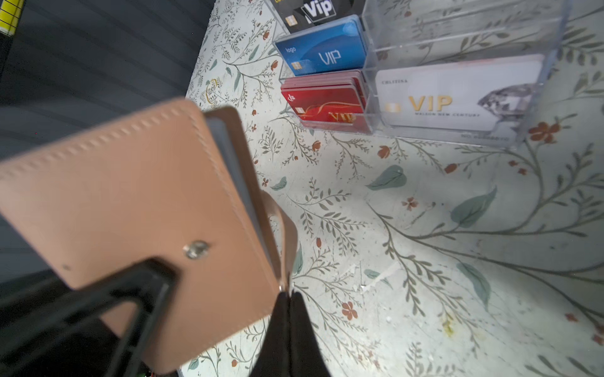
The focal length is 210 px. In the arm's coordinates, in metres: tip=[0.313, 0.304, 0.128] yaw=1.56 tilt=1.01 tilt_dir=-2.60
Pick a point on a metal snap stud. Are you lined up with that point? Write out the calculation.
Metal snap stud: at (196, 250)
Going straight down, the gripper lands at: (374, 284)
Offset right in the picture: about -0.020 m
Offset up in the picture: about 0.022 m
Picture right, in the arm's axes = (cos(yaw), sin(yaw)) = (cos(1.56), sin(1.56)) = (0.011, 1.000)
Picture up, in the arm's axes = (-sin(yaw), cos(yaw)) = (-1.000, 0.011)
Move = offset right * picture right + offset up * picture up = -0.020 * (0.011, 1.000) + 0.022 * (-1.000, 0.011) = (-0.022, -0.020) m
Target = tip + move = (0.313, 0.304) + (-0.022, -0.020) = (0.291, 0.284) m
Length of the move = sqrt((-0.022)^2 + (-0.020)^2) = 0.030 m
Lined up (within 0.02 m)? 0.030 >= 0.02, so no
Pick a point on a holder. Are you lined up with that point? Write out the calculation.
Holder: at (131, 202)
Going straight down, the gripper lands at: (374, 284)
Offset right in the picture: about -0.021 m
Offset up in the picture: about 0.036 m
Picture right, in the arm's axes = (cos(yaw), sin(yaw)) = (cos(1.56), sin(1.56)) = (0.011, 1.000)
Picture up, in the arm's axes = (-sin(yaw), cos(yaw)) = (-1.000, 0.011)
Move = offset right * picture right + offset up * picture up = -0.021 * (0.011, 1.000) + 0.036 * (-1.000, 0.011) = (-0.036, -0.021) m
Target = tip + move = (0.313, 0.304) + (-0.036, -0.021) = (0.277, 0.283) m
Length of the move = sqrt((-0.036)^2 + (-0.021)^2) = 0.042 m
Lined up (within 0.02 m)? 0.042 >= 0.02, so no
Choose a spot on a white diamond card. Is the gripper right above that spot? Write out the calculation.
White diamond card: at (458, 97)
Going straight down, the gripper lands at: (374, 284)
Offset right in the picture: about 0.082 m
Offset up in the picture: about 0.112 m
Picture right, in the arm's axes = (cos(yaw), sin(yaw)) = (cos(1.56), sin(1.56)) = (0.011, 1.000)
Picture up, in the arm's axes = (-sin(yaw), cos(yaw)) = (-1.000, 0.011)
Move = offset right * picture right + offset up * picture up = 0.082 * (0.011, 1.000) + 0.112 * (-1.000, 0.011) = (-0.111, 0.083) m
Target = tip + move = (0.313, 0.304) + (-0.111, 0.083) = (0.202, 0.387) m
Length of the move = sqrt((-0.111)^2 + 0.083^2) = 0.139 m
Lined up (within 0.02 m)? 0.139 >= 0.02, so no
